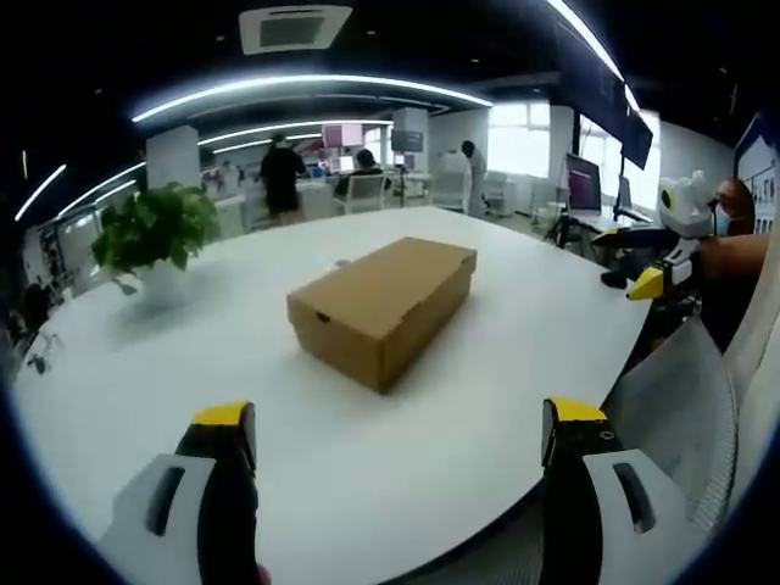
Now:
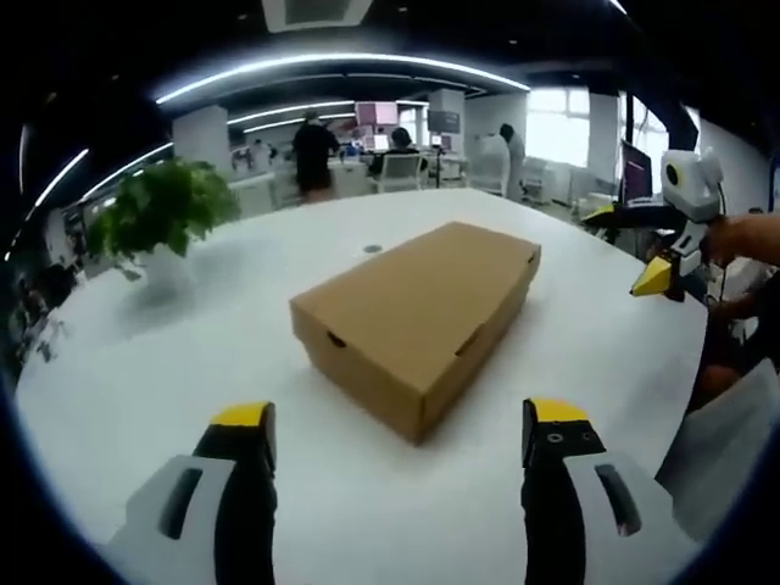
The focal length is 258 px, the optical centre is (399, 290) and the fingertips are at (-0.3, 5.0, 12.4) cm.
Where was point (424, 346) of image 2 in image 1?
[380, 315]
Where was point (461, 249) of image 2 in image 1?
[410, 257]
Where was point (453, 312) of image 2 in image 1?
[401, 296]
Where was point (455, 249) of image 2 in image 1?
[405, 257]
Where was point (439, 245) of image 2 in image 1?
[393, 255]
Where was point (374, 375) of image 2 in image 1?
[348, 337]
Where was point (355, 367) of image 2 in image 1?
[334, 336]
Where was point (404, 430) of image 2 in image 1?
[371, 384]
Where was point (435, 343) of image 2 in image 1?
[387, 313]
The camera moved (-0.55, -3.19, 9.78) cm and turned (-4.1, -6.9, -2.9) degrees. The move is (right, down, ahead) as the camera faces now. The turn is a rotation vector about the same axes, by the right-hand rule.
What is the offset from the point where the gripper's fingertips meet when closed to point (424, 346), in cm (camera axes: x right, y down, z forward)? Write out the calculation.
In image 1: (380, 315)
Lens distortion: small
Without the rotation = (380, 315) rotated by (4.1, 6.9, 2.9) degrees = (410, 296)
Shift in y = 296 - 346 = -50 px
Pixels from centre = 296 - 290 = 6 px
Depth = (focal length * move down - pixels from centre * move ahead) / shift = (258 * (-3.19) - 6 * 9.78) / (-50) = (-823.02 - 58.68) / (-50) = -881.7 / (-50) = 17.6 cm
Right of the camera = (x - centre x) * depth / focal length = (424 - 399) * 17.6 / 258 = 1.7 cm
Down from the camera = (y - centre y) * depth / focal length = (346 - 290) * 17.6 / 258 = 3.8 cm
Offset = (right, down, depth) - fingertips = (1.7, 3.8, 17.6) - (-0.3, 5.0, 12.4) = (2.0, -1.2, 5.2) cm
If I closed now, would that point be between the fingertips? no
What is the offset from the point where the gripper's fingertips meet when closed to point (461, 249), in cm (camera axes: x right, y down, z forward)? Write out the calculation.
In image 1: (410, 257)
Lens distortion: too large to triangulate
Estimated depth ≈ 31.4 cm
Right of the camera ≈ 7.7 cm
Down from the camera ≈ -5.2 cm
Offset = (right, down, depth) - fingertips = (7.7, -5.2, 31.4) - (-0.3, 5.0, 12.4) = (8.0, -10.2, 19.0) cm
If I closed now, would that point be between the fingertips? no
